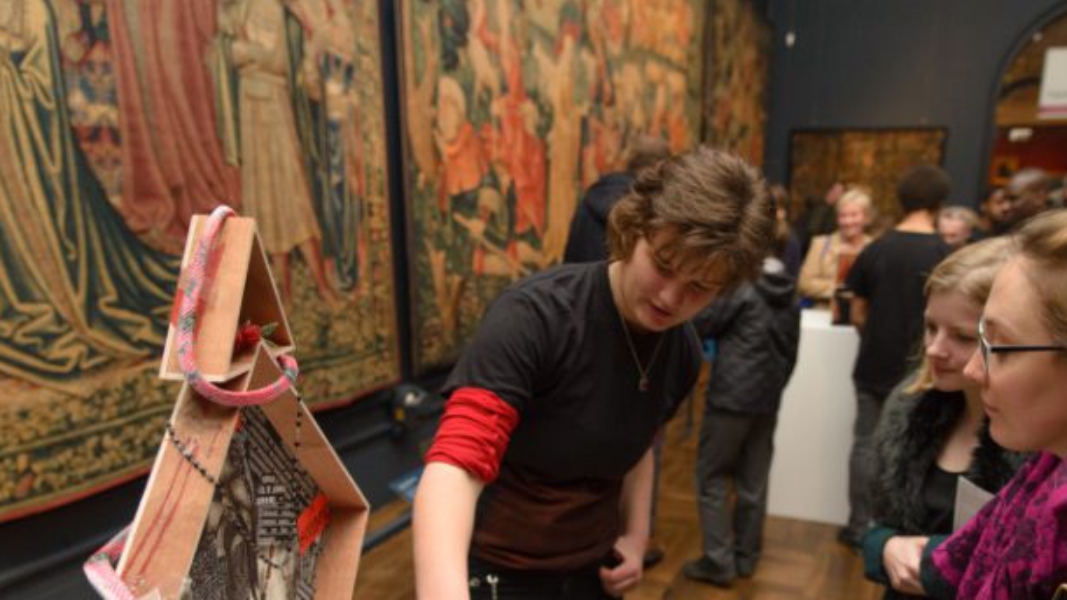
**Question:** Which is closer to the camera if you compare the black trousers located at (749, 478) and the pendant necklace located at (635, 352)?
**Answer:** The pendant necklace.

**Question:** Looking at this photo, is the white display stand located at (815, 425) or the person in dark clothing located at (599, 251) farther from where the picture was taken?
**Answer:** The white display stand.

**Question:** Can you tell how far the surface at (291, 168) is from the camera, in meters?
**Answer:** ~2.757 meters.

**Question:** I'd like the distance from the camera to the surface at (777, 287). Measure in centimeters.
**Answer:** ~322.2 centimeters.

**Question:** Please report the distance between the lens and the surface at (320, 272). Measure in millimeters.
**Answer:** ~2936 millimeters.

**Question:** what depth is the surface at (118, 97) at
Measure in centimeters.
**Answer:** ~218.4 centimeters.

